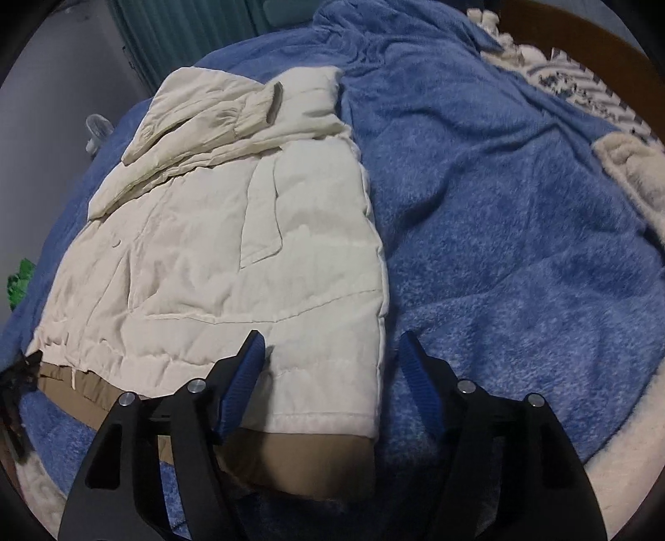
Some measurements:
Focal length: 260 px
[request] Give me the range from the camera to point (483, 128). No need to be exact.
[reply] 8 inches or so.
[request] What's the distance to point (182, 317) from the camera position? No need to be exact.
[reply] Looks like 6 inches.
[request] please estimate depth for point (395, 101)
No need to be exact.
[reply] I'd say 13 inches.
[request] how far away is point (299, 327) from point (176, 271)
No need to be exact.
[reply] About 5 inches, straight-line.
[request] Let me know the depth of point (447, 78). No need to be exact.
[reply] It's about 11 inches away.
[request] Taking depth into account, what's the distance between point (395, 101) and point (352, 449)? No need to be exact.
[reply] Somewhere around 17 inches.
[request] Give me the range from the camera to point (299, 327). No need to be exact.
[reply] Looks like 5 inches.
